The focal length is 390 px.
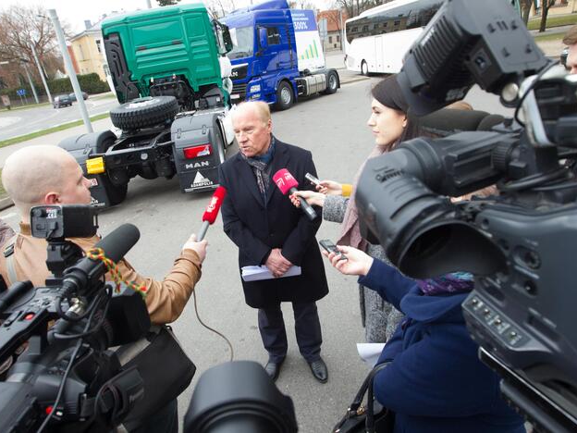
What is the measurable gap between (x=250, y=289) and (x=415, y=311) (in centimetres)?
162

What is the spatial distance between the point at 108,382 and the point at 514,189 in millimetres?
1046

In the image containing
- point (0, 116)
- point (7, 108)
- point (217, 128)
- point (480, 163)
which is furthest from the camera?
point (7, 108)

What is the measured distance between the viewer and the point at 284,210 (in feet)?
8.54

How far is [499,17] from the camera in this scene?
2.41 ft

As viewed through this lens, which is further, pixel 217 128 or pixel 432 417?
pixel 217 128

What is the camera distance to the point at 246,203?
8.48 ft

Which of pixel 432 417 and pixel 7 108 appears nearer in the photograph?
pixel 432 417

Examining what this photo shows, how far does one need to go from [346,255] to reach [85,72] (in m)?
71.6

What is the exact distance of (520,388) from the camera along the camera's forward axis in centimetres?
76

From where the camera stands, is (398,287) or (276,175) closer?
(398,287)

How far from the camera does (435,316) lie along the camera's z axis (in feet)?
3.95

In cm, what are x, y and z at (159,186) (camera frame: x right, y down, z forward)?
(-248, -58, 741)

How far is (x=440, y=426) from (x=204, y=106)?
25.7 ft

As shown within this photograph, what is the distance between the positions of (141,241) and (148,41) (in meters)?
4.64

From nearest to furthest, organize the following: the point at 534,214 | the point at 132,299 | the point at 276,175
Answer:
the point at 534,214, the point at 132,299, the point at 276,175

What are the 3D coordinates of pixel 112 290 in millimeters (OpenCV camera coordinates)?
(-554, 231, 1211)

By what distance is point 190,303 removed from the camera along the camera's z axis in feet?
12.5

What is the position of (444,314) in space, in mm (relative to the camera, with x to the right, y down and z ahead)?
(473, 296, 1189)

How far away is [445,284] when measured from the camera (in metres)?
1.26

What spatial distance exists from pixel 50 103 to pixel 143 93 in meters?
44.3

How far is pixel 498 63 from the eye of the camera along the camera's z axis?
0.71 metres

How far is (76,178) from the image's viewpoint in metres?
1.62
